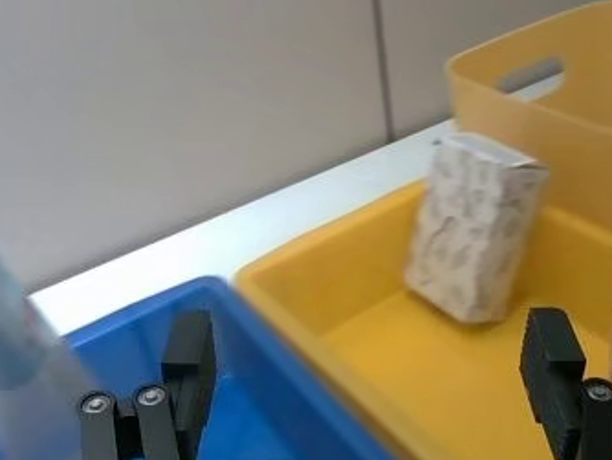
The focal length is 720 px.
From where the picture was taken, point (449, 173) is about 40 cm away.
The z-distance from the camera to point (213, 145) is 55 cm.
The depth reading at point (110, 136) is 50 cm.
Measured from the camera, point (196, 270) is 52 cm away.
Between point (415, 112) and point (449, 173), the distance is 27 cm.
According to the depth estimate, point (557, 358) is 16 cm from the camera.
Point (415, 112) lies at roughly 66 cm from the camera.
